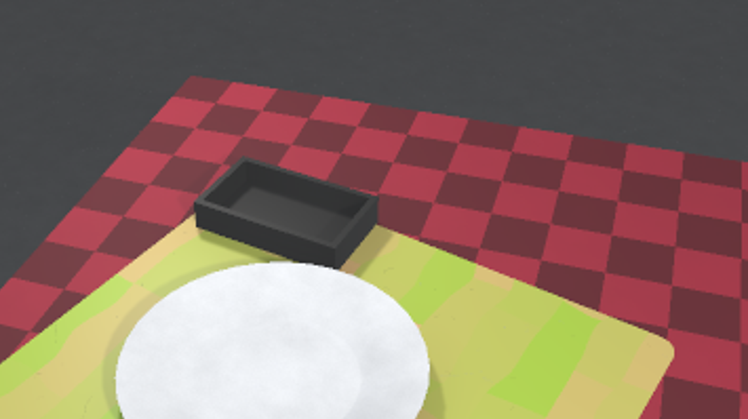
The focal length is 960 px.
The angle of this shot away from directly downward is 53 degrees.
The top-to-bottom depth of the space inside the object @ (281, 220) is 1.9 centimetres.
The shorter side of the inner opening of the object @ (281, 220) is 6.1 centimetres.
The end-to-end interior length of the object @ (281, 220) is 11.2 centimetres.
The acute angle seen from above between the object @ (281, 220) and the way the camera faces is 65 degrees.
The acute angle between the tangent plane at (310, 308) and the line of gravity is 69 degrees.
